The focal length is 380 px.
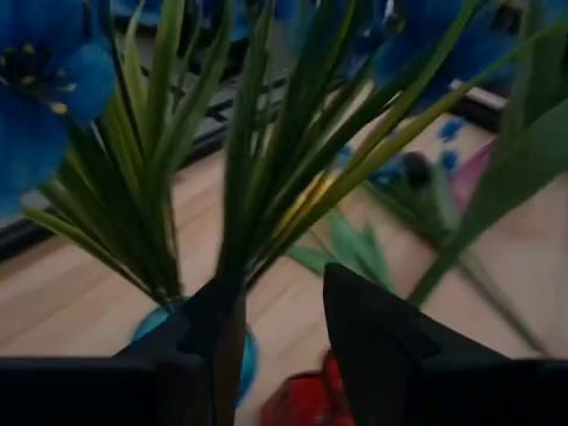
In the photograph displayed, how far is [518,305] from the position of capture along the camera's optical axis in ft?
1.272

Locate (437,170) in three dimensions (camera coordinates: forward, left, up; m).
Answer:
(0.465, -0.179, 0.049)

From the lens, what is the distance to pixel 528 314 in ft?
1.256

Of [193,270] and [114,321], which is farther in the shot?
[193,270]

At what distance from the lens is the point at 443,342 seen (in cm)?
6.5

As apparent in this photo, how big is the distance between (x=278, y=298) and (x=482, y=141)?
470mm

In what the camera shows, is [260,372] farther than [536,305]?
No

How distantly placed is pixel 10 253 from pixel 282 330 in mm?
231

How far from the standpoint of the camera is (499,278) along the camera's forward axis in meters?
0.409

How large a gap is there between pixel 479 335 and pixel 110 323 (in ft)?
1.028

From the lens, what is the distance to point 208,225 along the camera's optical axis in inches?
14.67

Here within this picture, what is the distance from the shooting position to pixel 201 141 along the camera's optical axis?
0.442 meters

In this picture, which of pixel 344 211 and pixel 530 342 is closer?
pixel 530 342

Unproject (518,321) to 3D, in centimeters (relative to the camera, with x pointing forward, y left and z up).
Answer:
(37.3, -21.9, -10.1)

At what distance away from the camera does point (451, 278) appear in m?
0.395

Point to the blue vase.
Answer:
(251, 354)

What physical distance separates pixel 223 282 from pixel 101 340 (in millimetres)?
228

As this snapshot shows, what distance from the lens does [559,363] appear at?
0.038 metres
